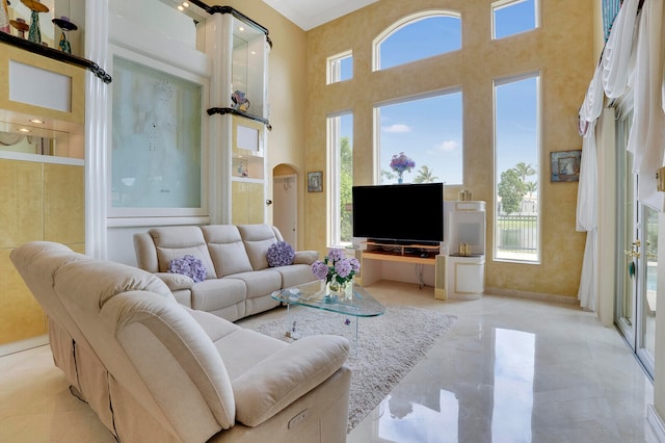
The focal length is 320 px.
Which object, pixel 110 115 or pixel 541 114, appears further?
pixel 541 114

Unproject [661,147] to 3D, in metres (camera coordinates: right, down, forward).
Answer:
(1.68, -0.38, 1.66)

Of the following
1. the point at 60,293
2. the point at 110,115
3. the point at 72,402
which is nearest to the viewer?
the point at 60,293

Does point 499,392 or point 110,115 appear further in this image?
point 110,115

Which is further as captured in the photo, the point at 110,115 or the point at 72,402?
the point at 110,115

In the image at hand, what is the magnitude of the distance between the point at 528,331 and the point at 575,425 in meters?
1.58

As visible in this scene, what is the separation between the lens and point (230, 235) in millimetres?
4270

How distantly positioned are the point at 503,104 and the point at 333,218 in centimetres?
358

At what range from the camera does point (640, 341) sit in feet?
8.82

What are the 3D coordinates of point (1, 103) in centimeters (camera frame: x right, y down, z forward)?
(-292, -104, 286)

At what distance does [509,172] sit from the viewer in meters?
4.87

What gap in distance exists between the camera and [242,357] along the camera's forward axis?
1688mm

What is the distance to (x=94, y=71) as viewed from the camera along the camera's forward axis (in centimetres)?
341

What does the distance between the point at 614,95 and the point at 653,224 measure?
41.0 inches

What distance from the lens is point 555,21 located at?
4461 millimetres

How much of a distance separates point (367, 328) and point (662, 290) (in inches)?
88.8

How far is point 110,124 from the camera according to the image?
3.86m

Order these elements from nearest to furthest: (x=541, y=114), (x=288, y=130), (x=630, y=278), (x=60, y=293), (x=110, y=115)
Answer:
(x=60, y=293) < (x=630, y=278) < (x=110, y=115) < (x=541, y=114) < (x=288, y=130)

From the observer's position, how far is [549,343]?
300 centimetres

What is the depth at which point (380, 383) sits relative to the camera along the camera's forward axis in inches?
90.0

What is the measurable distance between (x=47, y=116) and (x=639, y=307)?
560 cm

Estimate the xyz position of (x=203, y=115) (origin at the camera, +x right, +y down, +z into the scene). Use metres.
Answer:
(-1.95, -1.59, 4.89)

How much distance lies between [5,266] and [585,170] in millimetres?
6186
